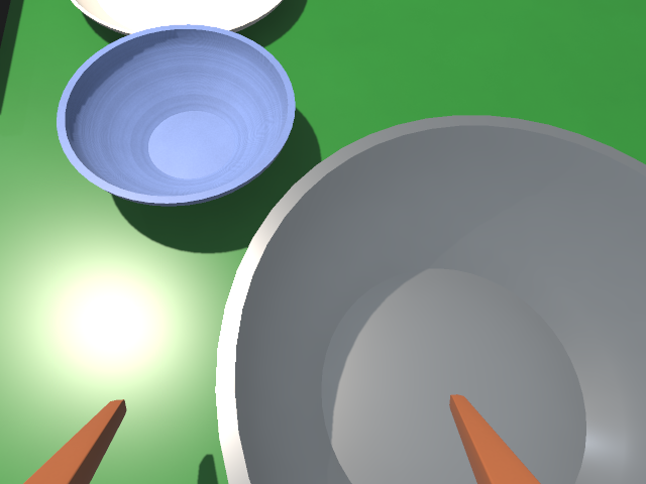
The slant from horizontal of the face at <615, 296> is 63°.
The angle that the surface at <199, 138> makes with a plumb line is 90°.
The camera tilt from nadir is 26°.
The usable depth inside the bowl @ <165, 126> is 0.028 m.
